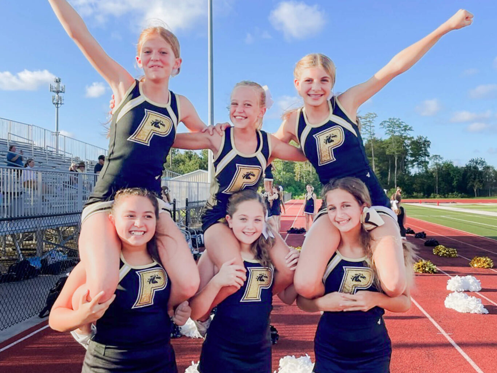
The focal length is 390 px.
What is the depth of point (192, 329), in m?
5.305
